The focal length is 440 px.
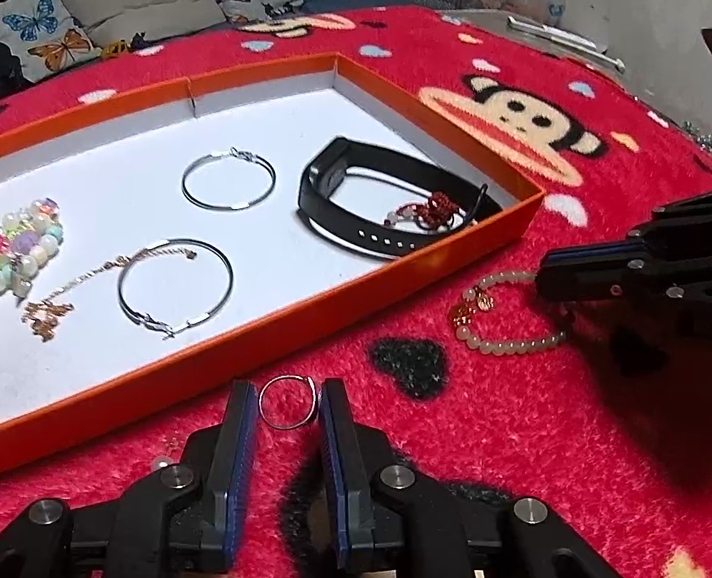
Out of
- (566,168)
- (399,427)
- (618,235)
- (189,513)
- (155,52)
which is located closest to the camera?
(189,513)

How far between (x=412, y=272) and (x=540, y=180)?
6.24 inches

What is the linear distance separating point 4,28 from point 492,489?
1715 millimetres

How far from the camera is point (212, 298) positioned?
167mm

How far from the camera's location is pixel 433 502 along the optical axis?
0.074 metres

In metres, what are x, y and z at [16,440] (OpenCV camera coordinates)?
(-0.098, 0.047, 0.095)

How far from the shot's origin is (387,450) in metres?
0.093

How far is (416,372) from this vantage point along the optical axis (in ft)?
0.531

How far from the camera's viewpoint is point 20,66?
2.975ft

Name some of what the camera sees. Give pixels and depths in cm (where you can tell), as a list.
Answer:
- orange tray (147, 397): 12.0 cm
- black wristband (375, 206)
- gold chain (44, 316)
- red knotted cord (430, 213)
- small silver ring (286, 403)
- red plush blanket (503, 497)

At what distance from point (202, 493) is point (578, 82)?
51.7cm

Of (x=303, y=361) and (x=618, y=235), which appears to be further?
(x=618, y=235)

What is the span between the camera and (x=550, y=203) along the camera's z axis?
0.252 metres

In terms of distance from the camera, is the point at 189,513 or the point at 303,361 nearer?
the point at 189,513

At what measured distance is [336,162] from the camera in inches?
8.02

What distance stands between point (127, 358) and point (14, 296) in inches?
2.69

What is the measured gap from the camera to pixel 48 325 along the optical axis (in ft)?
0.472

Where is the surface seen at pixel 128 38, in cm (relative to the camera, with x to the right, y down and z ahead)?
(-76.4, -88.4, 119.5)
